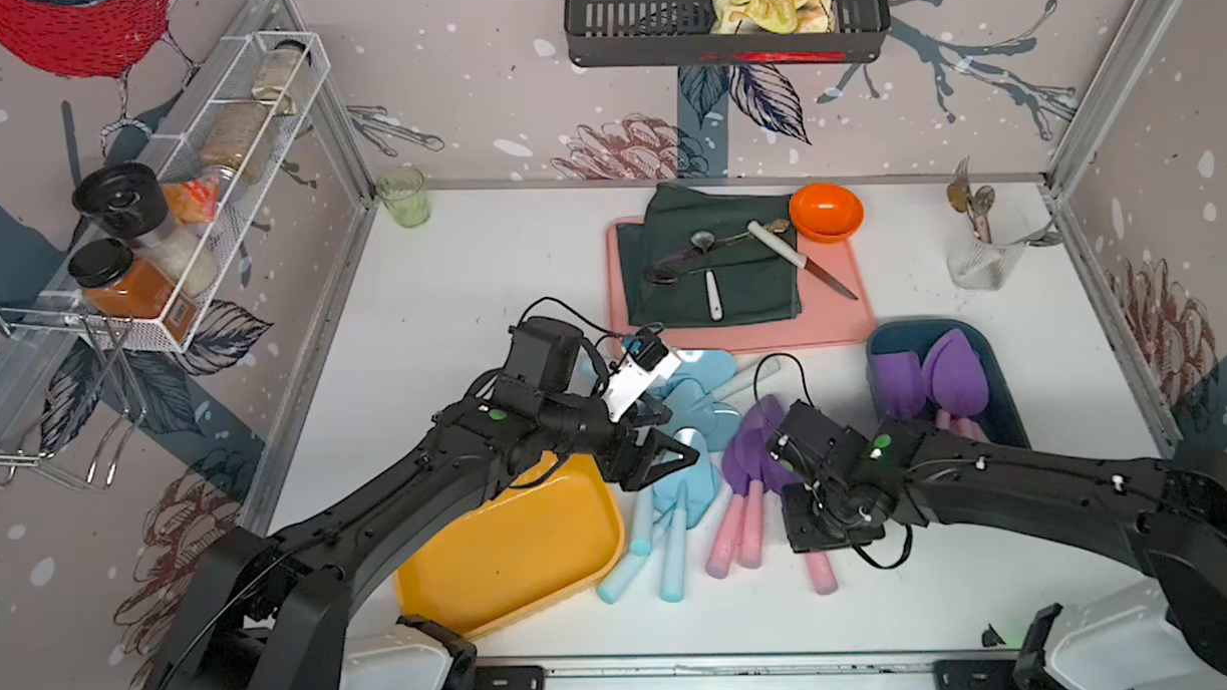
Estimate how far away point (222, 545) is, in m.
0.444
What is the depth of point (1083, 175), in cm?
122.2
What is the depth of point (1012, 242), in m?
1.033
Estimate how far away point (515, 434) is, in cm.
62.1
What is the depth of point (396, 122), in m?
1.191
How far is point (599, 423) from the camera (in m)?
0.728
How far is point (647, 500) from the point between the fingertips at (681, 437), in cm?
10.9
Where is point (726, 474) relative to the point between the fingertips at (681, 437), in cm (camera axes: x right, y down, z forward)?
5.7, 7.2, 9.7
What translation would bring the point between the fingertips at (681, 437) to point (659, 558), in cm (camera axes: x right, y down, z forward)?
-2.5, 14.6, 3.1
